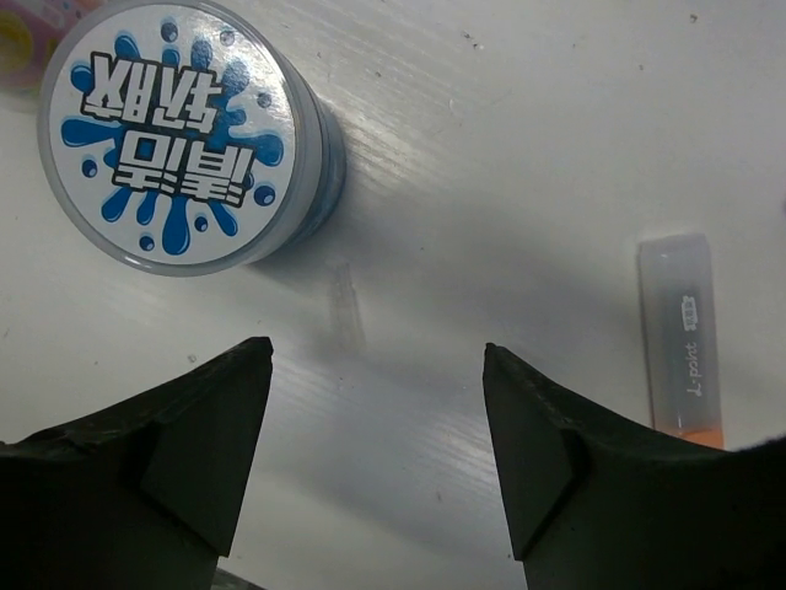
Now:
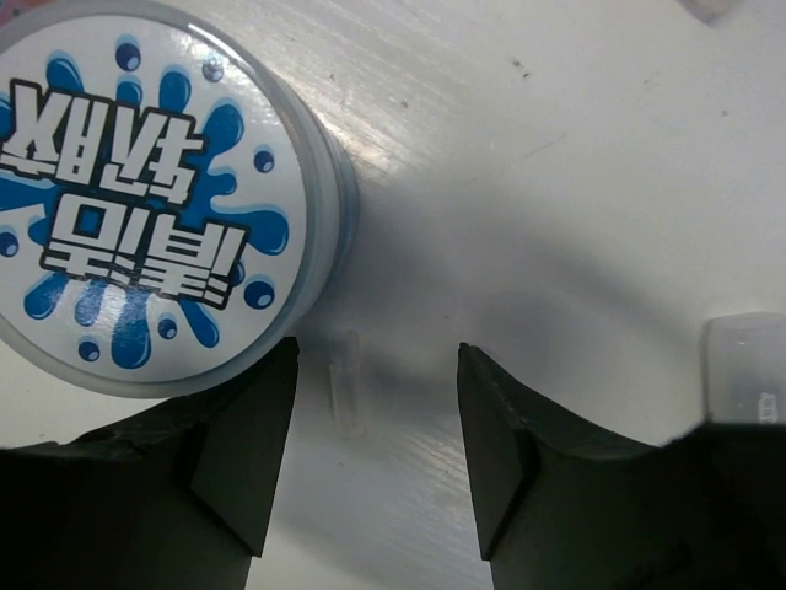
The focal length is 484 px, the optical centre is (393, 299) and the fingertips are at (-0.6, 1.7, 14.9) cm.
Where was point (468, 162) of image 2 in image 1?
[432, 119]
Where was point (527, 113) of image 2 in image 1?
[478, 76]
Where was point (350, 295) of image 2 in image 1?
[342, 231]
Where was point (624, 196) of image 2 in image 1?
[562, 140]
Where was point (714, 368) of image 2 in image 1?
[646, 278]
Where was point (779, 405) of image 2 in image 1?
[697, 305]
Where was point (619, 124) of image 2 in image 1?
[554, 81]
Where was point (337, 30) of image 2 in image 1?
[321, 17]
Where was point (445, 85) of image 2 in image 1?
[409, 56]
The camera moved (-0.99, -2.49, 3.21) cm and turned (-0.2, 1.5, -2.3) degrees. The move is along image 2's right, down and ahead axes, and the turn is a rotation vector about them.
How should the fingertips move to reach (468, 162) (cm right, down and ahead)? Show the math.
Same point in image 1: (432, 119)
Lens distortion: small
With the camera's turn undone = (432, 119) rotated by (0.2, -1.5, 2.3) degrees = (427, 119)
Shift in y = 119 - 162 = -43 px
Pixels from centre = 119 - 299 = -180 px
Depth = (focal length · move down - pixels from centre · move ahead) / shift = (484 · (-2.49) - (-180) · 3.21) / (-43) = (-1205.16 - (-577.8)) / (-43) = -627.36 / (-43) = 14.6 cm
Right of the camera = (x - centre x) · depth / focal length = (468 - 393) · 14.6 / 484 = 2.3 cm
Down from the camera = (y - centre y) · depth / focal length = (162 - 299) · 14.6 / 484 = -4.1 cm
Offset = (right, down, depth) - fingertips = (2.3, -4.1, 14.6) - (-0.6, 1.7, 14.9) = (2.9, -5.8, -0.3) cm
Between the fingers? no
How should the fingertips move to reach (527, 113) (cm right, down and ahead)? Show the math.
Same point in image 1: (478, 76)
Lens distortion: small
With the camera's turn undone = (478, 76) rotated by (0.2, -1.5, 2.3) degrees = (474, 78)
Shift in x = 474 - 527 = -53 px
Pixels from centre = 474 - 393 = 81 px
Depth = (focal length · move right - pixels from centre · move ahead) / shift = (484 · (-0.99) - 81 · 3.21) / (-53) = (-479.16 - 260.01) / (-53) = -739.17 / (-53) = 13.9 cm
Right of the camera = (x - centre x) · depth / focal length = (527 - 393) · 13.9 / 484 = 3.8 cm
Down from the camera = (y - centre y) · depth / focal length = (113 - 299) · 13.9 / 484 = -5.3 cm
Offset = (right, down, depth) - fingertips = (3.8, -5.3, 13.9) - (-0.6, 1.7, 14.9) = (4.4, -7.0, -1.0) cm
Between the fingers? no
